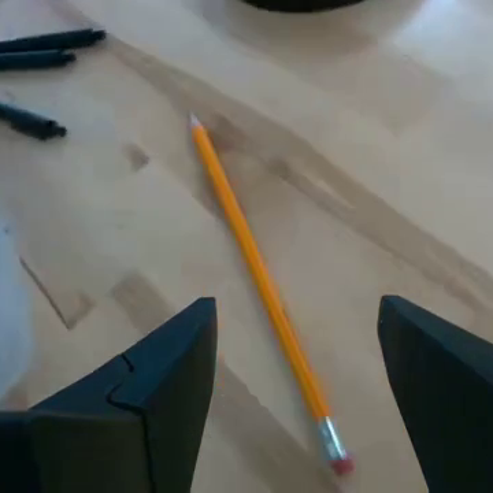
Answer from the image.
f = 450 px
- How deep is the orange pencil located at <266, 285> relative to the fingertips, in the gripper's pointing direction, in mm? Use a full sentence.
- For the fingertips to be even with the orange pencil located at <266, 285>, the arm must advance 81 mm.
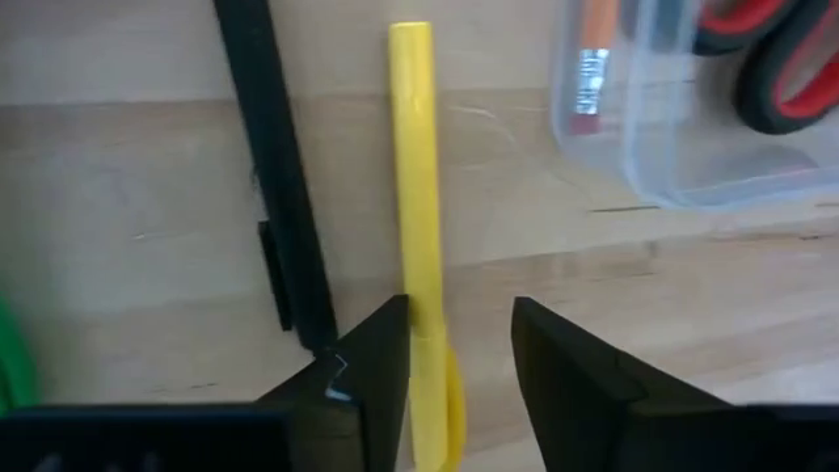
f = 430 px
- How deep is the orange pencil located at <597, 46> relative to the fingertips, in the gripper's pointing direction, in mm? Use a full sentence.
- For the fingertips to be even with the orange pencil located at <597, 46>, the arm must advance 23 mm.
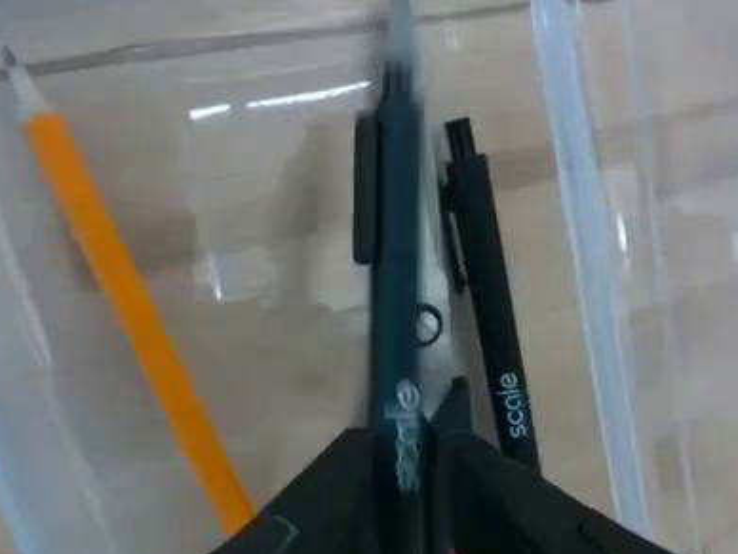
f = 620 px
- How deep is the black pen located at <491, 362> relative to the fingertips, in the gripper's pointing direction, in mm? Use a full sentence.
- For the fingertips to be even with the black pen located at <491, 362>, the arm must advance 48 mm.
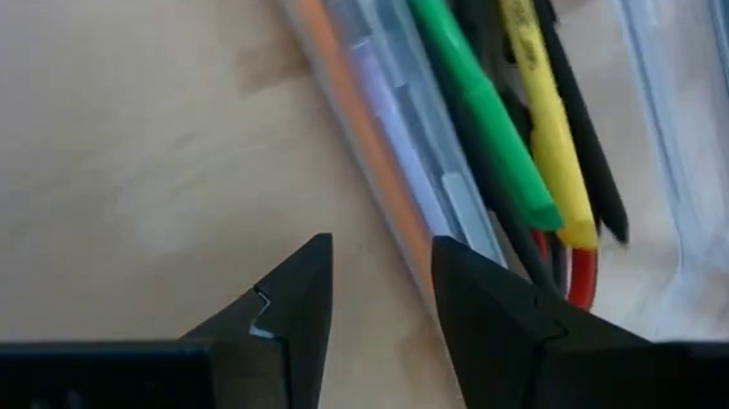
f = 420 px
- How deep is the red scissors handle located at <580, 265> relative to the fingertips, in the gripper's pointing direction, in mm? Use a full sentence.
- For the fingertips to be even with the red scissors handle located at <580, 265>, the arm must advance 36 mm.
